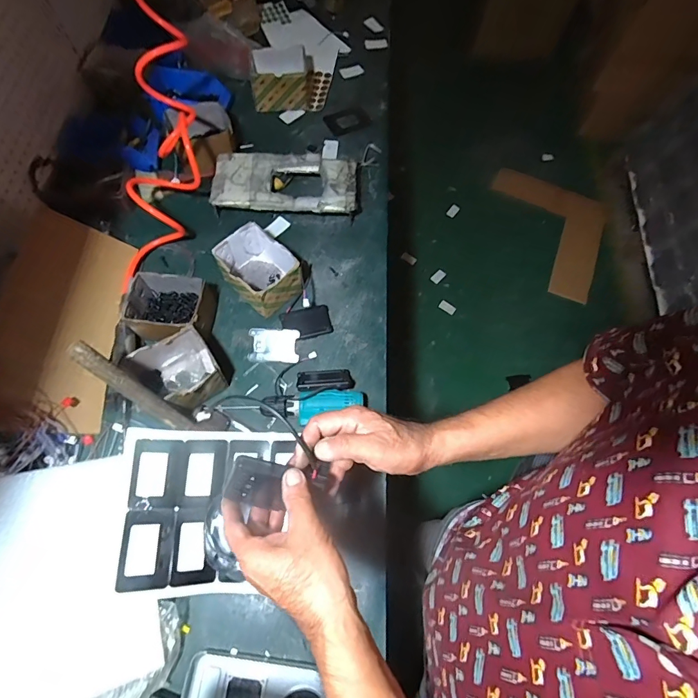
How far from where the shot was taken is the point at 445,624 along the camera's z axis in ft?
1.155

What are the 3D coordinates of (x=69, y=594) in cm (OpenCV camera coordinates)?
(-39.1, 34.4, 57.8)

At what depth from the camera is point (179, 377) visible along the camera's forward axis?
749 millimetres

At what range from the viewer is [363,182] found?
992 millimetres

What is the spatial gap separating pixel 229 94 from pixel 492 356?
4.059 ft

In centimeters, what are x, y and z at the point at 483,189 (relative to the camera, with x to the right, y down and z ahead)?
(63.7, -75.9, 196.0)

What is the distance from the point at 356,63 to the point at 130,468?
45.42 inches

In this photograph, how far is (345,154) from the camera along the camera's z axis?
1.041 m

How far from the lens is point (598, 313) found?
67.91 inches

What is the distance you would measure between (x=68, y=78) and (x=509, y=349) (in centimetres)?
156.3

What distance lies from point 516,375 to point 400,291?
555 millimetres

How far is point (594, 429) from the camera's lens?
0.344 meters

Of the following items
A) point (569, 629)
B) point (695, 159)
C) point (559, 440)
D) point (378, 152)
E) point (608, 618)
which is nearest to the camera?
point (608, 618)

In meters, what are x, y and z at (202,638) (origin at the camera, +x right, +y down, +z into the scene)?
(-0.224, 0.441, 0.629)

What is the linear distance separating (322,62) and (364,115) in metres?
0.202

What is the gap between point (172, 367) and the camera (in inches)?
31.04

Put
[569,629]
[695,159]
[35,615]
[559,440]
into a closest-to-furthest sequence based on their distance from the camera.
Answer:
[569,629] → [559,440] → [35,615] → [695,159]

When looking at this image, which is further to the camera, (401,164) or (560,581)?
(401,164)

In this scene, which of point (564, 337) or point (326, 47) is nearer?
point (326, 47)

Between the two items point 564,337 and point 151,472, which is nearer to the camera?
point 151,472

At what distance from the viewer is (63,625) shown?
561mm

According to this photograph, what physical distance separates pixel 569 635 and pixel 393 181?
1930 mm

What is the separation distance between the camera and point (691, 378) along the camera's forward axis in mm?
262
